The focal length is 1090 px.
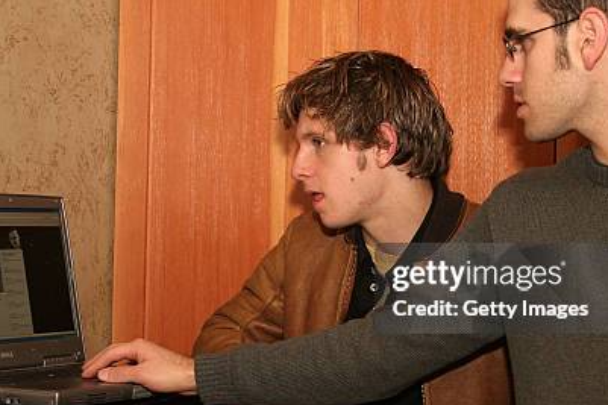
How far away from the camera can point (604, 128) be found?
1582mm

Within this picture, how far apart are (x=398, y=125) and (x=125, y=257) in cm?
74

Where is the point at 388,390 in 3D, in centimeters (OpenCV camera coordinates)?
(14, 30, 178)

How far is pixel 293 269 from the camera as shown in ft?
7.09

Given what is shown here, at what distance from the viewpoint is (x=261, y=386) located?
5.80 ft

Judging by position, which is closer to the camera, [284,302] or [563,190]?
[563,190]

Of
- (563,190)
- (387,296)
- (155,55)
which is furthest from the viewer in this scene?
(155,55)

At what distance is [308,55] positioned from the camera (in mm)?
2526

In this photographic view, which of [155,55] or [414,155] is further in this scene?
[155,55]

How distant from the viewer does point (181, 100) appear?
2509mm

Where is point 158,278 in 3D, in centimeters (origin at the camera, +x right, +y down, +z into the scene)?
(-33, 17, 251)

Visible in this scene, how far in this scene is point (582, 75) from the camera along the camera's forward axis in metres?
1.60

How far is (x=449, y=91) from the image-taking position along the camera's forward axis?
7.84ft

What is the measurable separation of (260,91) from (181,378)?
3.06 feet

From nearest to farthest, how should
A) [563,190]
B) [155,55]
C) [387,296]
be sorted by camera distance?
1. [563,190]
2. [387,296]
3. [155,55]

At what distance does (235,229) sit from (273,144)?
22 centimetres

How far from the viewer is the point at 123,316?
8.11 ft

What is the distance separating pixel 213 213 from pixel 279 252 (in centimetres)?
36

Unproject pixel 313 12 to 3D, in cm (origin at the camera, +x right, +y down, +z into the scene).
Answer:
(2, -44, 252)

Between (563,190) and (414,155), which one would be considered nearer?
(563,190)

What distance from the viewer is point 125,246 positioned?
246cm

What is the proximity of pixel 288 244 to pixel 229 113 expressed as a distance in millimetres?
465

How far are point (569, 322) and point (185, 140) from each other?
1203mm
